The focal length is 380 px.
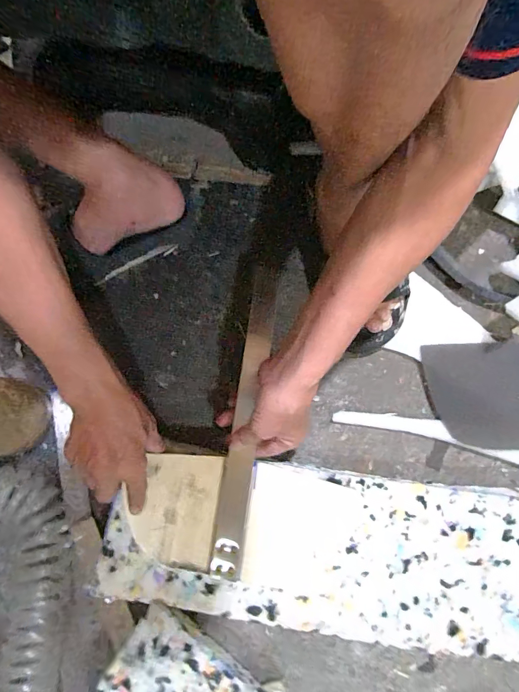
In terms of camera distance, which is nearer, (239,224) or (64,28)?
(64,28)

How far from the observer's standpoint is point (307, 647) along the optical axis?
1.409 feet

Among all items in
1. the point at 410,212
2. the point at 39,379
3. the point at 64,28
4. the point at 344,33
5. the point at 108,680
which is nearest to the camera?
the point at 344,33

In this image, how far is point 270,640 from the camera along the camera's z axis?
17.04 inches

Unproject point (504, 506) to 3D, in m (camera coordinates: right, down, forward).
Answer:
(0.273, 0.179, 0.423)

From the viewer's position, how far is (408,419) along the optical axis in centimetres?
47.8

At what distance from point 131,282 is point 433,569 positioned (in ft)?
1.660

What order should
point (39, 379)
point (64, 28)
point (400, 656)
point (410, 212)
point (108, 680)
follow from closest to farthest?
point (410, 212) < point (64, 28) < point (108, 680) < point (400, 656) < point (39, 379)

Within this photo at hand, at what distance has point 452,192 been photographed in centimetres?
27.1

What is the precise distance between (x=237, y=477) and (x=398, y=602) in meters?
0.221

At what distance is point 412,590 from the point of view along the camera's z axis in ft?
1.361

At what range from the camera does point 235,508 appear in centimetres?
41.2

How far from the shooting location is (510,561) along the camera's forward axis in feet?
1.359

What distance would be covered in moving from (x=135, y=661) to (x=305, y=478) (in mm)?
253

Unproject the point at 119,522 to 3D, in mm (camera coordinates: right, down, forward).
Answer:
(-159, 200, 430)

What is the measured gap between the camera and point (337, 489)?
433 millimetres

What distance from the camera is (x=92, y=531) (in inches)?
17.86

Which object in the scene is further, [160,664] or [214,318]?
[214,318]

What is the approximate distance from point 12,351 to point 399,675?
0.612m

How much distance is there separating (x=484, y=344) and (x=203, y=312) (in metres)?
0.374

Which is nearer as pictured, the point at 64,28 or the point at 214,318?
the point at 64,28

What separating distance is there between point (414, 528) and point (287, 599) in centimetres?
16.0

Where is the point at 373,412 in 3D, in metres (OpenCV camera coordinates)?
(0.145, 0.085, 0.484)
